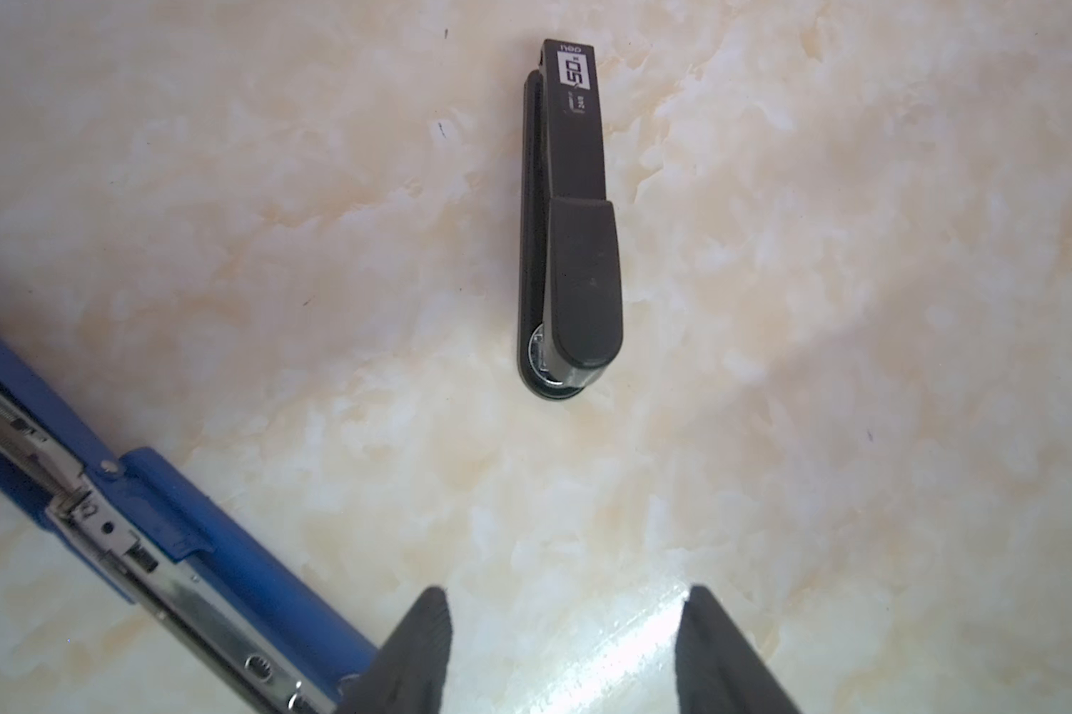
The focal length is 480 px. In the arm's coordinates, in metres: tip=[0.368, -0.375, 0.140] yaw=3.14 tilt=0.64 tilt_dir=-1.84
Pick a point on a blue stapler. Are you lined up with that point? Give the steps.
Blue stapler: at (121, 508)
Spot straight below the gripper: (503, 504)
Gap right in the image ≈ -0.137 m
Gap up in the image ≈ 0.008 m
Image right, in the arm's axes = (cos(yaw), sin(yaw)) = (cos(3.14), sin(3.14)) = (-1.000, 0.002)
Image up, in the arm's axes = (-sin(yaw), cos(yaw)) = (-0.002, -1.000)
Move = gap right × image right + gap up × image up = -0.137 × (-1.000, 0.002) + 0.008 × (-0.002, -1.000) = (0.137, -0.008) m
Target = tip + move = (0.368, -0.375) + (0.137, -0.008) = (0.505, -0.383) m
Distance to move = √(0.137² + (-0.008)²) = 0.137 m
Lined up (within 0.02 m)? 0.137 ≥ 0.02, so no
